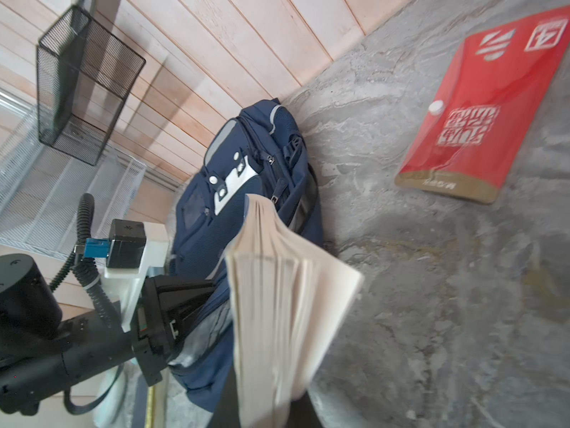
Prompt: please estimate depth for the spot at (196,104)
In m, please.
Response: About 0.594 m

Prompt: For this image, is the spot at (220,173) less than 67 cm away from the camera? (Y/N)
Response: Y

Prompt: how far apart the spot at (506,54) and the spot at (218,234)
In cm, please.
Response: About 37.1 cm

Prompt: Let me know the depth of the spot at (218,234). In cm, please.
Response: About 37.5 cm

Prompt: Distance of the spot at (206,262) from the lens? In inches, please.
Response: About 15.1 in

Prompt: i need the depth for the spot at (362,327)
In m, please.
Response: About 0.232 m

